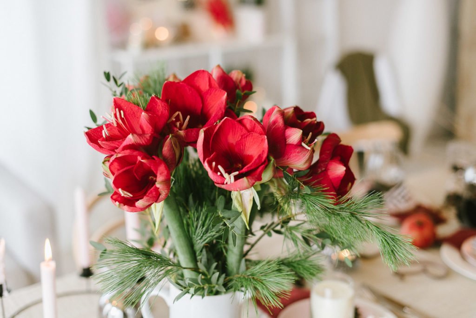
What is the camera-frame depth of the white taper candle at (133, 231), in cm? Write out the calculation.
Opposite edges: (132, 212), (134, 246)
Real size across the view ≈ 6.8 cm
Size in pixels = √((134 - 132)² + (246 - 212)²) = 34 px
Focal length ≈ 470 px
Depth = focal length · real size / size in pixels = 470 · 6.8 / 34 = 94.0 cm
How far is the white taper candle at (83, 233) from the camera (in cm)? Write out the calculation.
Opposite edges: (78, 187), (83, 268)
Real size across the view ≈ 16.8 cm
Size in pixels = √((83 - 78)² + (268 - 187)²) = 81 px
Depth = focal length · real size / size in pixels = 470 · 16.8 / 81 = 97.5 cm
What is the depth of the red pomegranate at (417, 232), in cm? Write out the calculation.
Opposite edges: (418, 212), (418, 248)
Real size across the view ≈ 9.3 cm
Size in pixels = 248 - 212 = 36 px
Depth = focal length · real size / size in pixels = 470 · 9.3 / 36 = 121.4 cm
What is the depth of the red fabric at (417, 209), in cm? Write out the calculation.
Opposite edges: (390, 215), (445, 217)
Real size across the view ≈ 15.7 cm
Size in pixels = √((445 - 390)² + (217 - 215)²) = 55 px
Depth = focal length · real size / size in pixels = 470 · 15.7 / 55 = 134.2 cm
